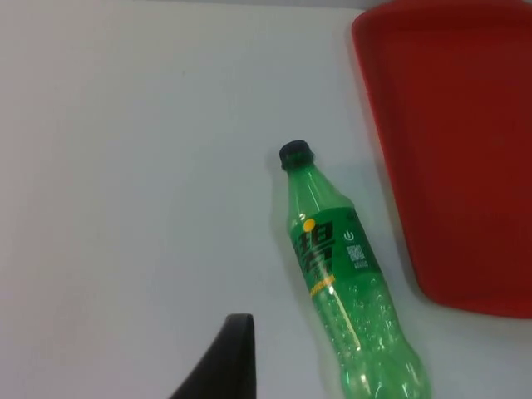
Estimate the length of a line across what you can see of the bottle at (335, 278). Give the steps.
True size ≈ 5.7 cm
Endpoints: (308, 288), (377, 264)
Apparent size = √((377 − 308)² + (288 − 264)²) = 73 px
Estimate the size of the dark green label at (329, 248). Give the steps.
True size ≈ 5.7 cm
Endpoints: (298, 259), (366, 236)
Apparent size = √((366 − 298)² + (259 − 236)²) = 72 px
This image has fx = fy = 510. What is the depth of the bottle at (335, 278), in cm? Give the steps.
Distance = focal length × true size / apparent size = 510 × 5.7 / 73 = 39.8 cm
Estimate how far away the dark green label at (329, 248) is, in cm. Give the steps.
Distance = focal length × true size / apparent size = 510 × 5.7 / 72 = 40.4 cm
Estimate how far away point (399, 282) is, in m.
0.446
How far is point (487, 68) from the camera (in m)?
0.573
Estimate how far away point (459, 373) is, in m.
0.413
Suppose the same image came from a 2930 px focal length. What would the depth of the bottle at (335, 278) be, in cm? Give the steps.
Distance = focal length × true size / apparent size = 2930 × 5.7 / 73 = 228.8 cm
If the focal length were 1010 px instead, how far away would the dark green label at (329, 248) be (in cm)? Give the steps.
Distance = focal length × true size / apparent size = 1010 × 5.7 / 72 = 80.0 cm
